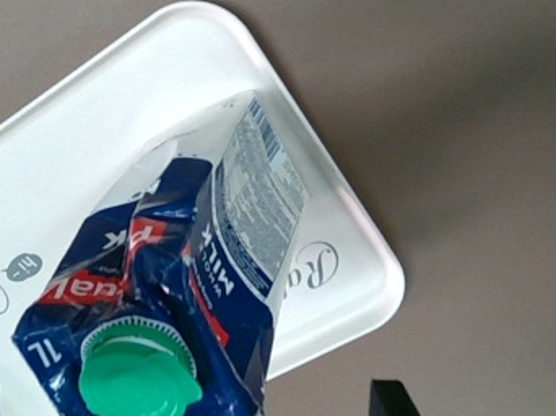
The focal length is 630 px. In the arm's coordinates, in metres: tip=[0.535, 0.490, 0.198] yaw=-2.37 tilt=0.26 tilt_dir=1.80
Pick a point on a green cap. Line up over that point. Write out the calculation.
Green cap: pixel (139, 384)
Going straight down, the gripper lands at: (192, 386)
Gap right in the picture ≈ -0.014 m
Gap up in the picture ≈ 0.001 m
Picture right, in the arm's axes = (cos(yaw), sin(yaw)) = (cos(-2.37), sin(-2.37)) = (-0.717, -0.697)
Picture up, in the arm's axes = (-sin(yaw), cos(yaw)) = (0.697, -0.717)
Move = gap right * picture right + gap up * picture up = -0.014 * (-0.717, -0.697) + 0.001 * (0.697, -0.717) = (0.011, 0.009) m
Goal = tip + move = (0.535, 0.490) + (0.011, 0.009) = (0.546, 0.499) m
Length of the move = sqrt(0.011^2 + 0.009^2) = 0.014 m
Already lined up (within 0.02 m)? 0.014 < 0.02, so yes
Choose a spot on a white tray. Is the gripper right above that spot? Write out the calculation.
White tray: pixel (23, 187)
Going straight down, the gripper lands at: (192, 386)
Gap right in the picture ≈ -0.138 m
Gap up in the picture ≈ -0.023 m (measured parallel to the ground, though from here the point appears above the landing spot)
Picture right, in the arm's axes = (cos(yaw), sin(yaw)) = (cos(-2.37), sin(-2.37)) = (-0.717, -0.697)
Picture up, in the arm's axes = (-sin(yaw), cos(yaw)) = (0.697, -0.717)
Move = gap right * picture right + gap up * picture up = -0.138 * (-0.717, -0.697) + (-0.023) * (0.697, -0.717) = (0.083, 0.113) m
Goal = tip + move = (0.535, 0.490) + (0.083, 0.113) = (0.618, 0.603) m
Length of the move = sqrt(0.083^2 + 0.113^2) = 0.140 m
Lined up (within 0.02 m)? 0.140 >= 0.02, so no
